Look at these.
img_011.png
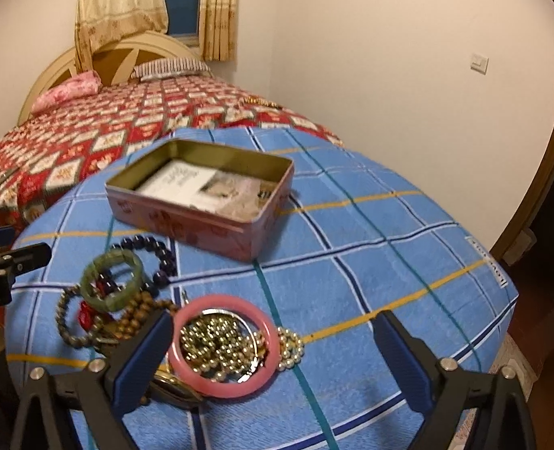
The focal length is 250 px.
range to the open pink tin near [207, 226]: 216 mm
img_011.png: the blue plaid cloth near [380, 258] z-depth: 243 mm
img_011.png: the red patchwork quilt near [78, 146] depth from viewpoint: 433 mm
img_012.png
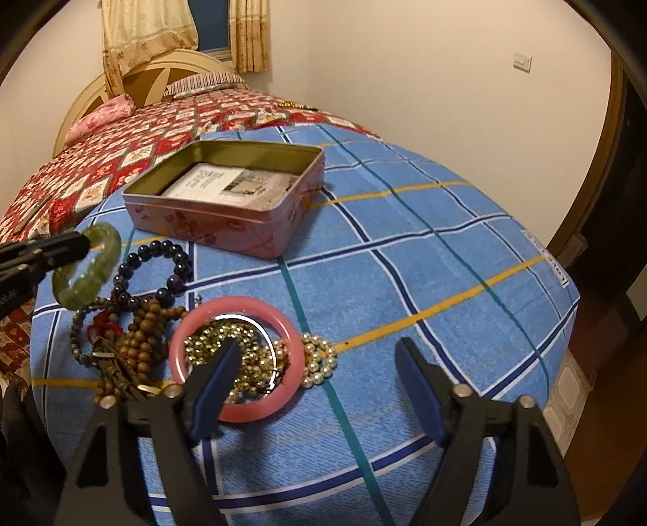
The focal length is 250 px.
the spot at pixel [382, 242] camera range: 215 mm
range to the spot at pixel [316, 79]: 1737 mm
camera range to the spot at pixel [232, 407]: 106 mm
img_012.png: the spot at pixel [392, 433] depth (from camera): 106 mm
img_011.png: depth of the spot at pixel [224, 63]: 1971 mm
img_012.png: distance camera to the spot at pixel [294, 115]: 522 mm
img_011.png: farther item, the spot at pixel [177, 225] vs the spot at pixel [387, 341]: the spot at pixel [177, 225]
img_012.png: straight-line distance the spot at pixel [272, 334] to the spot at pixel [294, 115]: 575 mm
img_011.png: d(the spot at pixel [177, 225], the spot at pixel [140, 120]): 501 mm
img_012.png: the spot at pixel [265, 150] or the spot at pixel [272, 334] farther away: the spot at pixel [265, 150]
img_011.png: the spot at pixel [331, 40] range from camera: 1371 mm
